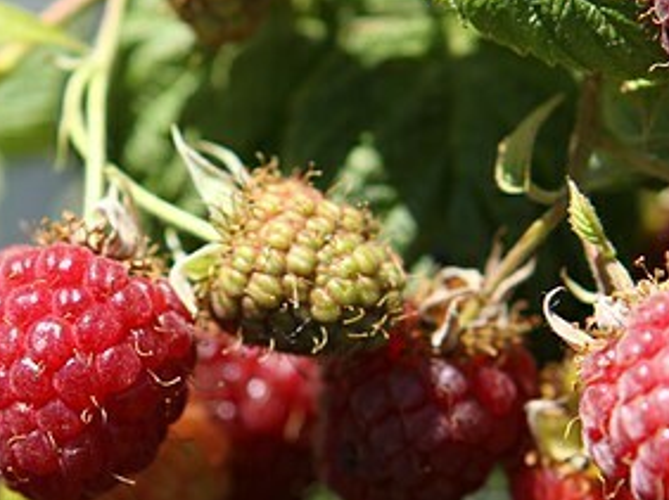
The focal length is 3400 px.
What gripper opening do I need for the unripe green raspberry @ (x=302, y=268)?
16 mm.
